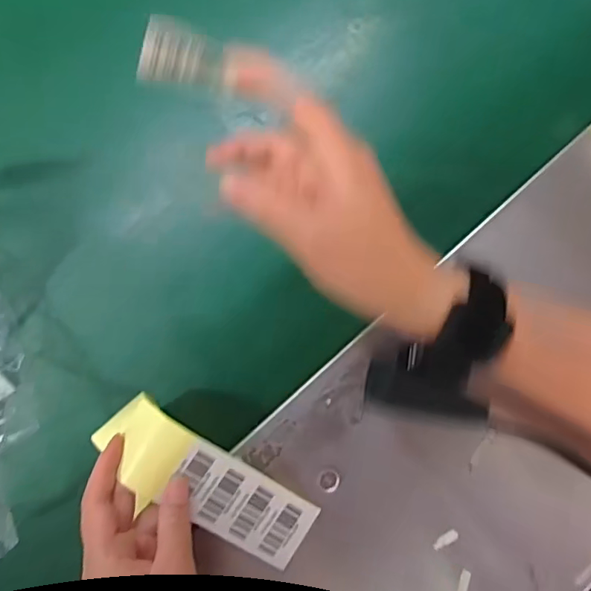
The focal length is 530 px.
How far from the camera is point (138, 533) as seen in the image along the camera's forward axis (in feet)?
1.161

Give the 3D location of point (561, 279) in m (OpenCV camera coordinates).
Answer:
(0.380, -0.023, 0.759)

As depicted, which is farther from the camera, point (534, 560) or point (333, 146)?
point (534, 560)

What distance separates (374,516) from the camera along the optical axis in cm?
50.4

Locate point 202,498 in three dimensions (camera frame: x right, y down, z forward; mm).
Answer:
(-64, 139, 363)

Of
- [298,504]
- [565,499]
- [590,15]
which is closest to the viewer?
[298,504]

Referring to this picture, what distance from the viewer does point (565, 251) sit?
747mm

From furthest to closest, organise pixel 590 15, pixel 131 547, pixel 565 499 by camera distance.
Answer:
pixel 590 15 → pixel 565 499 → pixel 131 547

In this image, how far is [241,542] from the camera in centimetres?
37.2

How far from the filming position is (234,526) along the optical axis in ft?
1.214

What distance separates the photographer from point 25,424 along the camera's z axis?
16.65 inches

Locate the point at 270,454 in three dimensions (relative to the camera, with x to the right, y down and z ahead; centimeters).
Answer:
(-1.9, 11.8, 39.6)

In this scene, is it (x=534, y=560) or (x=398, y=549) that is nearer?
(x=534, y=560)

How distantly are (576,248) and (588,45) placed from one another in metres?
0.336

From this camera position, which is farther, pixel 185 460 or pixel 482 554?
pixel 482 554

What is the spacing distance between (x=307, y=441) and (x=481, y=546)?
209mm

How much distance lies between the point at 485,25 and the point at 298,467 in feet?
1.480

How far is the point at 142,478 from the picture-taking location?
355 millimetres

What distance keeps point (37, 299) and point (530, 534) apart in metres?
0.458

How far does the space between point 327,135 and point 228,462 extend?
0.752ft

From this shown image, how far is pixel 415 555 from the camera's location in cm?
49.2

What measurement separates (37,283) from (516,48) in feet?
1.584

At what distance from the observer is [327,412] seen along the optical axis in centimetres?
39.8
